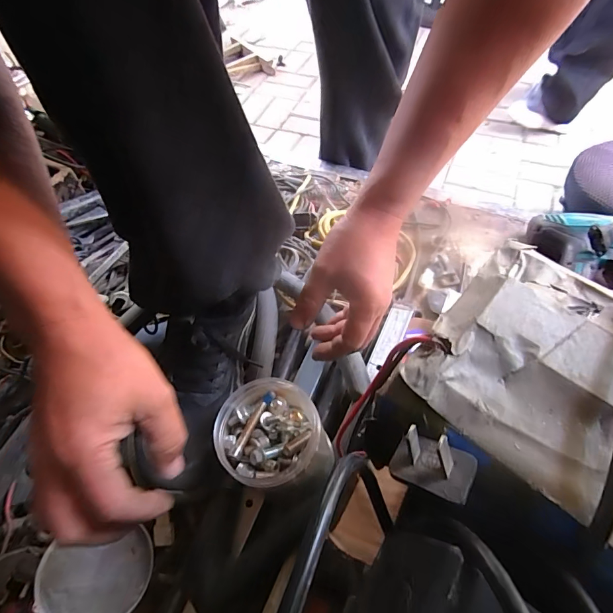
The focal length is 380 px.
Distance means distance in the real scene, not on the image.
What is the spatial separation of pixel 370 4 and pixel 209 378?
467 millimetres

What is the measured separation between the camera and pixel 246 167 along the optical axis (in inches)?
10.20

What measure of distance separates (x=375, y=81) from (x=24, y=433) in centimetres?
59.8

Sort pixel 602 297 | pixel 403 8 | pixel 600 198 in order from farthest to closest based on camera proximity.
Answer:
pixel 600 198 → pixel 403 8 → pixel 602 297

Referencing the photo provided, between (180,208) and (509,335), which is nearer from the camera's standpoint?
(509,335)

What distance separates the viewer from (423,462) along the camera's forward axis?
0.141 metres

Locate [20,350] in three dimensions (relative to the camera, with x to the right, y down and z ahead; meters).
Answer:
(-0.336, 0.052, 0.450)

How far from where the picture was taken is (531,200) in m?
1.102

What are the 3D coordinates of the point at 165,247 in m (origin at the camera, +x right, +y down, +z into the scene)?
(-0.094, -0.039, 0.257)

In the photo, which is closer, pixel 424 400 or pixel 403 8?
pixel 424 400

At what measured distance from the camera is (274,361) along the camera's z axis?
1.408 ft

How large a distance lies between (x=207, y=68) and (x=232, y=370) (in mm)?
244

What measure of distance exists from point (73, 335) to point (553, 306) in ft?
0.823

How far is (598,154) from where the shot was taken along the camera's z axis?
2.813 ft

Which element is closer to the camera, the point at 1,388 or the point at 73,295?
the point at 73,295

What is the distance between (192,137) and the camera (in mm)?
224

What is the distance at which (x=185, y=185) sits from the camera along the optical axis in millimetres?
237

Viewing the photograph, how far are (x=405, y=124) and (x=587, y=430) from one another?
243 mm

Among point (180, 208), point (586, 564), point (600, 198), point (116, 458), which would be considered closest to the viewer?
point (586, 564)

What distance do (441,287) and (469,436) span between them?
424 mm

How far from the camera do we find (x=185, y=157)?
0.228m

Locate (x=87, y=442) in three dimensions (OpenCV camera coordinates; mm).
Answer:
(-114, 71, 200)

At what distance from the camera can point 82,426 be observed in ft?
0.659
